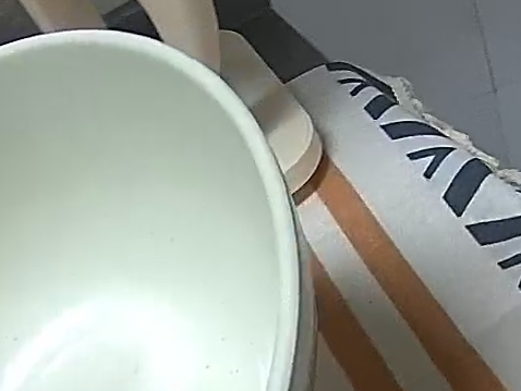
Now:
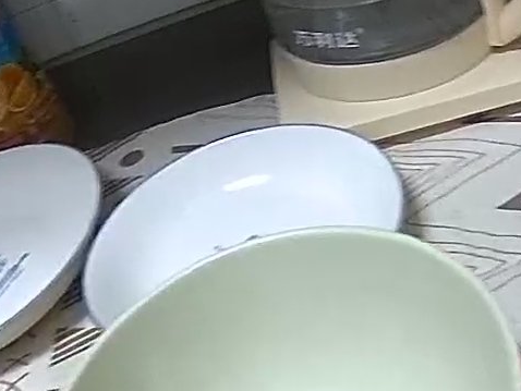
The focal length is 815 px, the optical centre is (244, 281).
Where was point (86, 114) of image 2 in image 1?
out of view
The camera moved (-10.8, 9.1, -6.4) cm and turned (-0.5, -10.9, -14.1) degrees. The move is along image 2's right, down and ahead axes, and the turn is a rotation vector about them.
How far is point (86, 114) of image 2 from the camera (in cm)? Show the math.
Match in image 1: out of view, so can't triangulate
Depth ≈ 61.9 cm
